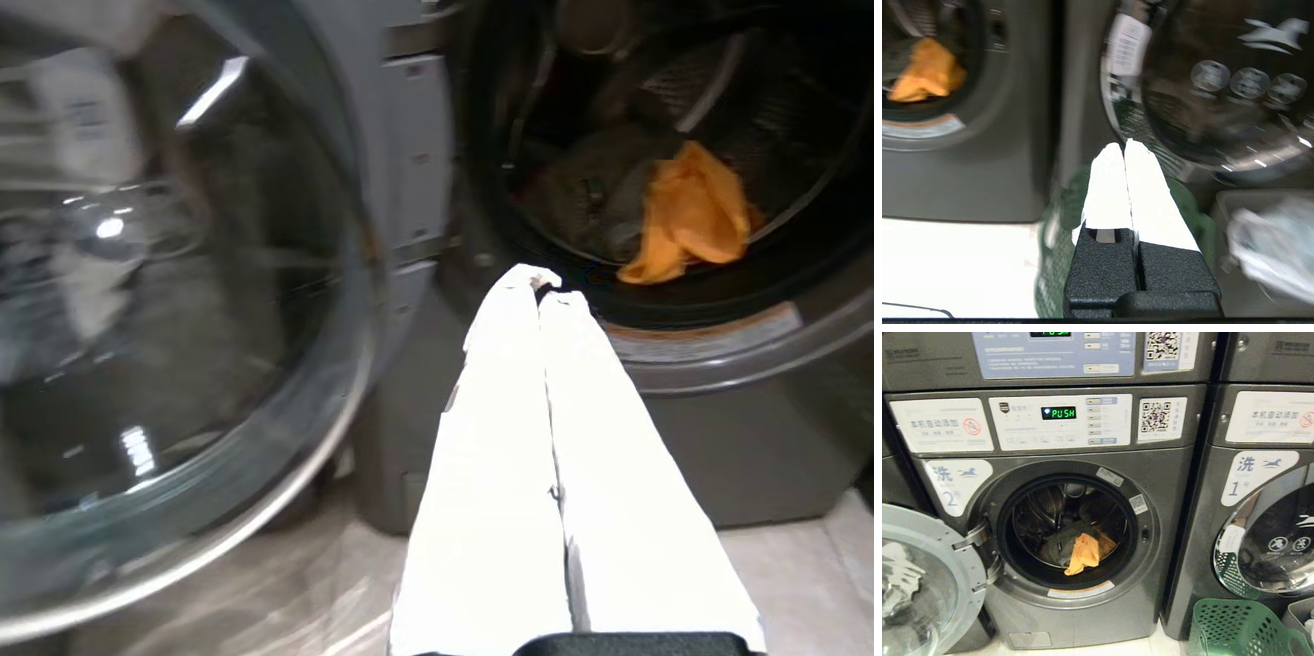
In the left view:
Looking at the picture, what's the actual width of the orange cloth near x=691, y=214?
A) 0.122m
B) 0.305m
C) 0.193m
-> A)
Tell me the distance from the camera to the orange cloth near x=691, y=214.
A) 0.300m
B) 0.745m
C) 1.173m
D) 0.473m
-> B)
